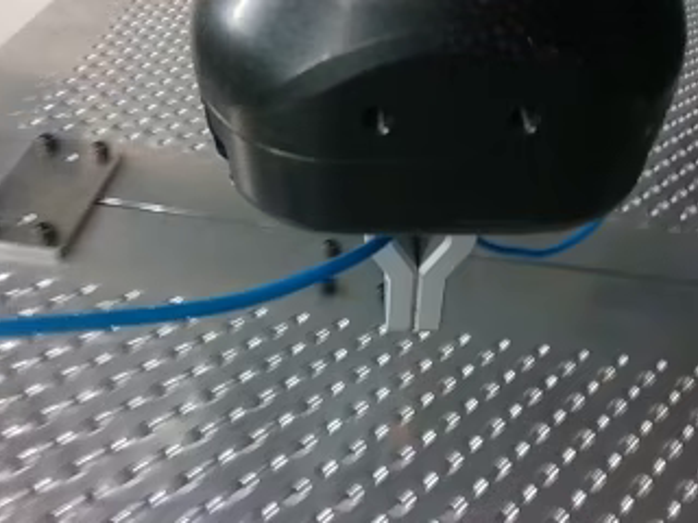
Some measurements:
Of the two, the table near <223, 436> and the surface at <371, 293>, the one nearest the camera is the table near <223, 436>.
